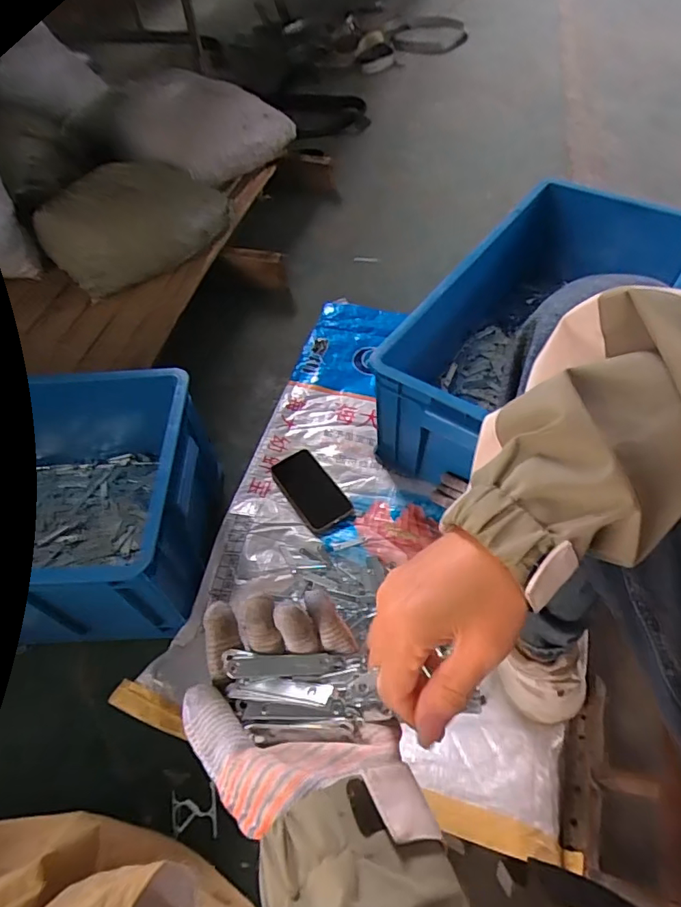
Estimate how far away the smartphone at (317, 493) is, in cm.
80.8
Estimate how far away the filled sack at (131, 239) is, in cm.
105.6
